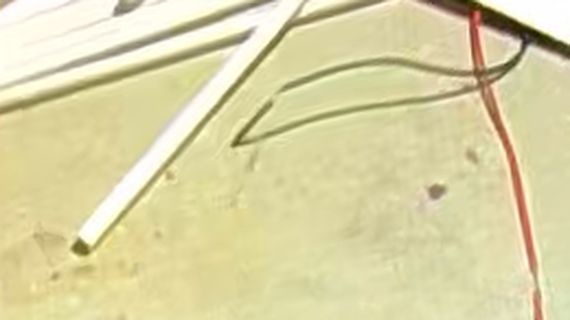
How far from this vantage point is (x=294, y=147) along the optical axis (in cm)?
35.1

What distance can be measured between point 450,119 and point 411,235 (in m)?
0.041

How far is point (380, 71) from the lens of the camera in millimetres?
361

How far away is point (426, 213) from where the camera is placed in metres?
0.336

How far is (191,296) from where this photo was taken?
1.049ft

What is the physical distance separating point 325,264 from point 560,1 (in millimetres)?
114

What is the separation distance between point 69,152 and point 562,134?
12.8 cm

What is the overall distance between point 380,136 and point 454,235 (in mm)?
36

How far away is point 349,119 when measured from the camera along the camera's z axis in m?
0.356

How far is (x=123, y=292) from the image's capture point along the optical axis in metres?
0.319

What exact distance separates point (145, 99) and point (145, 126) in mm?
10

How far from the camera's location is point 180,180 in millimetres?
341

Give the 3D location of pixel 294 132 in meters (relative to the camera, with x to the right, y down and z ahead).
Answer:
(0.003, -0.007, 0.353)

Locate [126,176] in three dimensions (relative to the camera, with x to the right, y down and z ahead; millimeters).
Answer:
(-39, 4, 338)

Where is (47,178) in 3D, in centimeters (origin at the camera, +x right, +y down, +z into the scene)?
(-5.9, 0.5, 33.8)

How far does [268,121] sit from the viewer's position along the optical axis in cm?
35.2

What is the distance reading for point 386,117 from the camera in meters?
0.357
